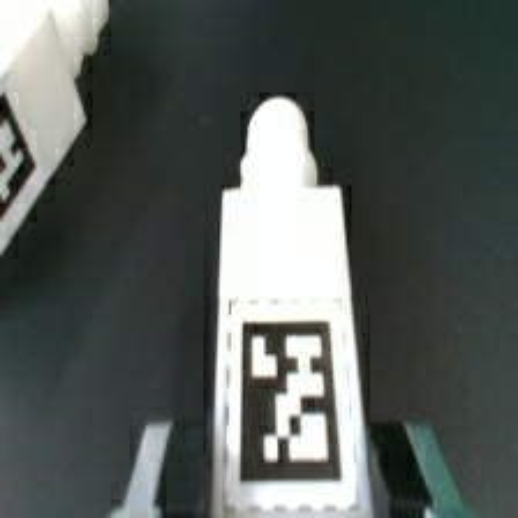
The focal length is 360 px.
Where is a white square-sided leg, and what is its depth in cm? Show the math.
Pixel: (290, 255)
Endpoints: (218, 307), (350, 307)
Apparent span = 350 - 218 = 132 px
Physical span ~ 2.7 cm
Distance = focal length * physical span / apparent span = 360 * 2.7 / 132 = 7.4 cm
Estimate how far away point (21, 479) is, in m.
0.102
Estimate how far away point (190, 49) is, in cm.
16.1
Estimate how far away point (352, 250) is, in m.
0.125
